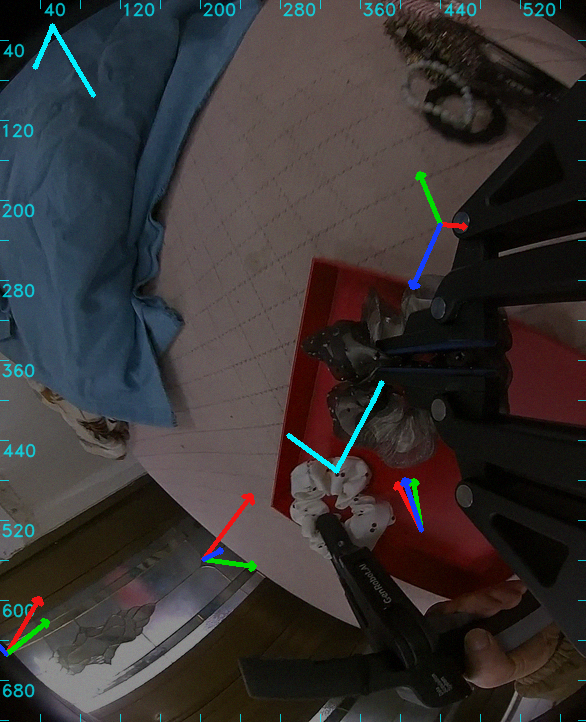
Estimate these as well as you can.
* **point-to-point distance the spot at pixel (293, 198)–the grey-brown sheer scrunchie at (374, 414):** 17.2 centimeters
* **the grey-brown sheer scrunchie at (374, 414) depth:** 12.1 centimeters
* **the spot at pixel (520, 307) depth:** 13.1 centimeters
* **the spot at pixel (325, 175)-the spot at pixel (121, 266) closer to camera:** The spot at pixel (325, 175)
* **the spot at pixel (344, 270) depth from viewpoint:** 17.9 centimeters
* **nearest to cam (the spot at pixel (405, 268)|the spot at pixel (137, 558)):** The spot at pixel (405, 268)
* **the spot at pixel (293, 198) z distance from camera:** 18.8 centimeters
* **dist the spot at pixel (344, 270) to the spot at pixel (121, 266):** 30.7 centimeters
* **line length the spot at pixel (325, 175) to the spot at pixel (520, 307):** 16.1 centimeters
